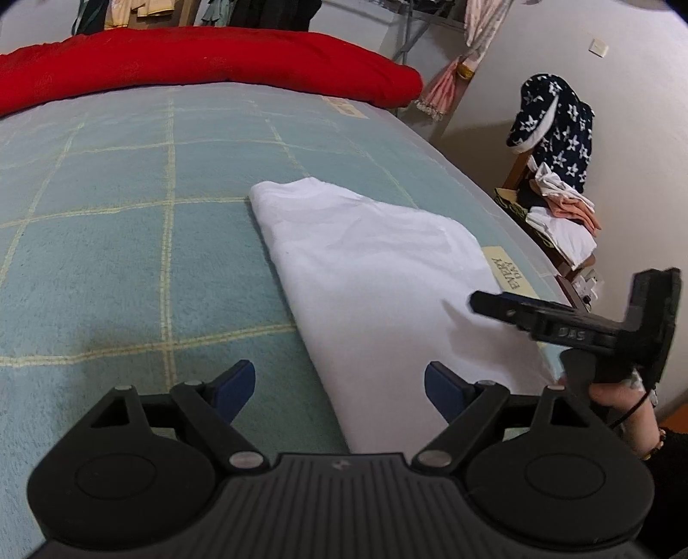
Camera-wise, the spot at (583, 201) or the spot at (271, 446), which is closer?
The spot at (271, 446).

Are the camera and the spot at (457, 143) separated by more than 3000 mm? Answer yes or no.
No.

What's the z-distance of the spot at (255, 220) from the camera? (Unit: millimetres)
~285 mm.

